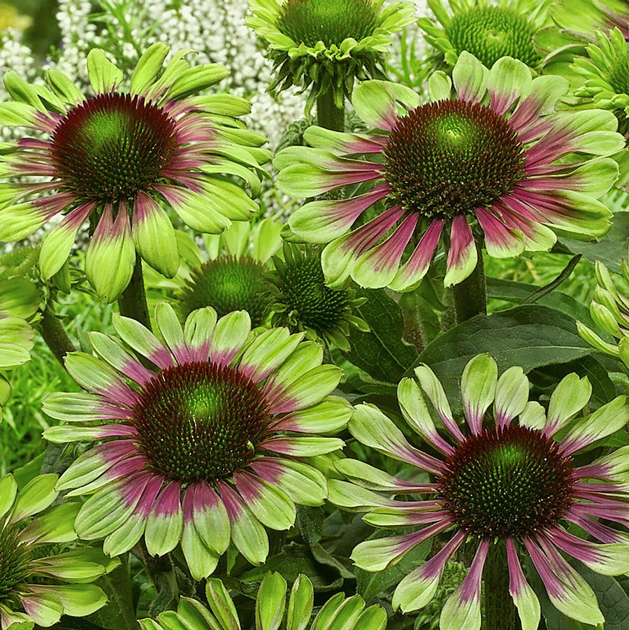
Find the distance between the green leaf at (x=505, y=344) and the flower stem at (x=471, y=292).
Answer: 2.0 centimeters
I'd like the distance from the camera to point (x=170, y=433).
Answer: 41.4 centimeters
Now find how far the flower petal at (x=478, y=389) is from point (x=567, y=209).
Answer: 5.7 centimeters
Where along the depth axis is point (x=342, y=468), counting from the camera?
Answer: 41.5 centimeters
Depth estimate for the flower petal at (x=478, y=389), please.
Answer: 42.7 centimeters
